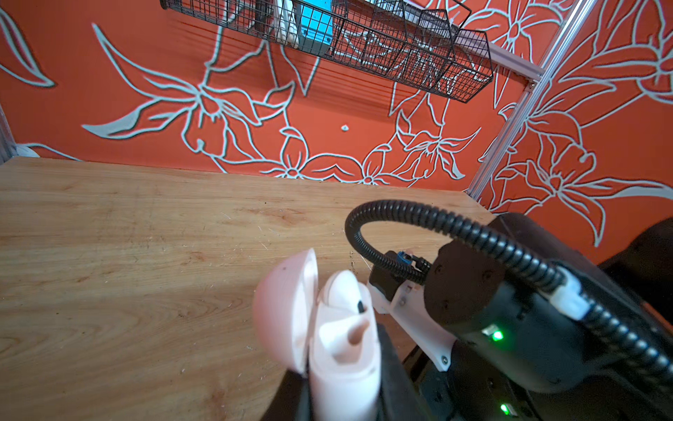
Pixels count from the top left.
The spot at pixel (242, 61) to the spot at pixel (488, 160), how far in metres?
Answer:
0.838 m.
How far is the spot at pixel (459, 197) from me, looking through this camera in metres?
Answer:
0.810 m.
Measured from the camera, is the spot at pixel (488, 160) farther than the spot at pixel (262, 23)? (Y/N)
Answer:
Y.
Is the spot at pixel (260, 133) nearer the camera than the spot at pixel (242, 61) is? (Y/N)
Answer:
N.
